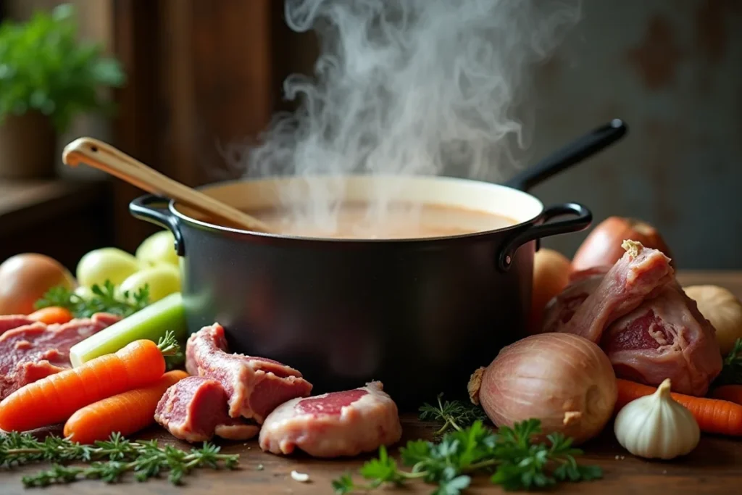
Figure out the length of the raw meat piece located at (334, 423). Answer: It's about 87mm long.
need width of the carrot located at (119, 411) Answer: Somewhere near 27mm.
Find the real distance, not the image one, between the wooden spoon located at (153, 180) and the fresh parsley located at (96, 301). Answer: About 151mm apart.
